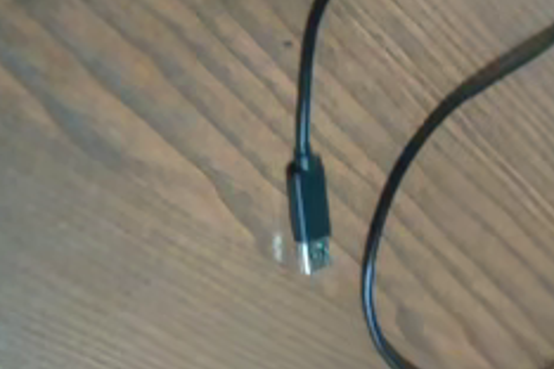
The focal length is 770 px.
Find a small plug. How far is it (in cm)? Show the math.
Pixel: (306, 171)
Edges: (304, 157), (315, 270)
Size in pixels = √((315 − 304)² + (270 − 157)²) = 114 px
True size ≈ 4.6 cm
Depth = focal length × true size ÷ size in pixels = 770 × 4.6 ÷ 114 = 31.1 cm
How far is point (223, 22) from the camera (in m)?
0.27
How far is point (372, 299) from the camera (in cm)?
32.1
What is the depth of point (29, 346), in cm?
24.9
